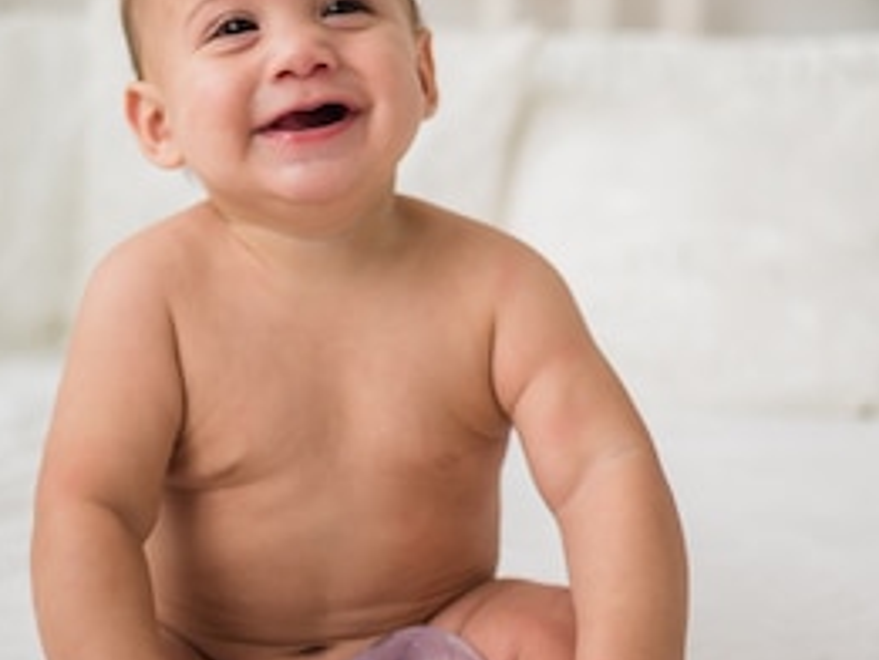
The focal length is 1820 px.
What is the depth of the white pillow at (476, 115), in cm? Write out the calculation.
Edge pixels: (489, 30), (446, 209)
Real span ~ 19.6 cm
Apparent span = sqrt((489 - 446)**2 + (209 - 30)**2) = 184 px
Depth = focal length * real span / apparent span = 1820 * 19.6 / 184 = 193.9 cm
